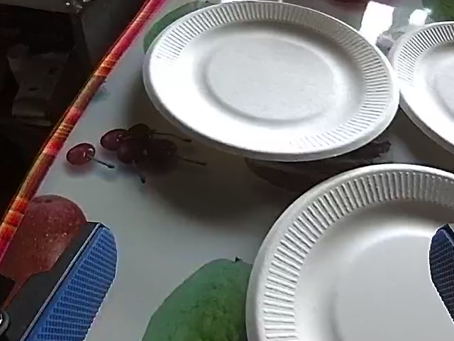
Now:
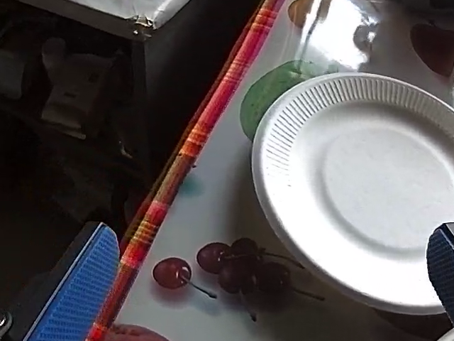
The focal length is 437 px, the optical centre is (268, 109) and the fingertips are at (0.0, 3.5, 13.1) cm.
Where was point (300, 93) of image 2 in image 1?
[189, 18]
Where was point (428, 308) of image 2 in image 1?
[299, 156]
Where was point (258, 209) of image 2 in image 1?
[148, 101]
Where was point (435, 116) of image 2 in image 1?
[314, 24]
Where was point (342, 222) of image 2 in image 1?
[223, 104]
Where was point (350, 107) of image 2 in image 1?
[236, 25]
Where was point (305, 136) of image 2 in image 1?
[193, 48]
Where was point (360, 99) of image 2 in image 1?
[244, 18]
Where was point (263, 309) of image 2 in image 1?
[152, 173]
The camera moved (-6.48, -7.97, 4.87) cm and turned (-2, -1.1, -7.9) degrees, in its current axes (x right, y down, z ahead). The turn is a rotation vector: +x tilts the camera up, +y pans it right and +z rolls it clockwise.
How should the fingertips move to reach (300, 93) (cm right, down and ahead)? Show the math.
In image 1: (189, 18)
Lens distortion: small
Corrected for the turn = (189, 18) rotated by (2, 1.1, 7.9) degrees = (211, -7)
Shift in y = -7 − 93 = -100 px
Pixels from centre = -7 − 109 = -116 px
Depth = (focal length × move down − pixels from centre × move ahead) ÷ shift = (437 × (-7.97) − (-116) × 4.87) ÷ (-100) = (-3482.89 − (-564.92)) ÷ (-100) = -2917.97 ÷ (-100) = 29.2 cm
Right of the camera = (x − centre x) × depth ÷ focal length = (300 − 268) × 29.2 ÷ 437 = 2.1 cm
Down from the camera = (y − centre y) × depth ÷ focal length = (93 − 109) × 29.2 ÷ 437 = -1.1 cm
Offset = (right, down, depth) − fingertips = (2.1, -1.1, 29.2) − (0.0, 3.5, 13.1) = (2.1, -4.6, 16.1) cm
Between the fingers? no
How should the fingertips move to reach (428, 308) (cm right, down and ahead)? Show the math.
In image 1: (299, 156)
Lens distortion: too large to triangulate
Estimated depth ≈ 19.1 cm
Right of the camera ≈ 8.0 cm
Down from the camera ≈ 9.9 cm
Offset = (right, down, depth) − fingertips = (8.0, 9.9, 19.1) − (0.0, 3.5, 13.1) = (8.0, 6.4, 6.0) cm
Between the fingers? no
